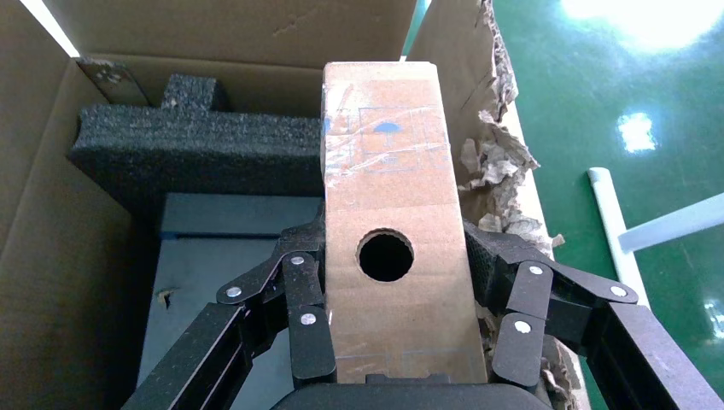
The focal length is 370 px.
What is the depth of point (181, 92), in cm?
32.1
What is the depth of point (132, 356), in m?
0.39
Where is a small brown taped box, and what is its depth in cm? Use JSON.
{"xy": [403, 322], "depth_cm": 11.7}
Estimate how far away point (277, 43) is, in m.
0.31
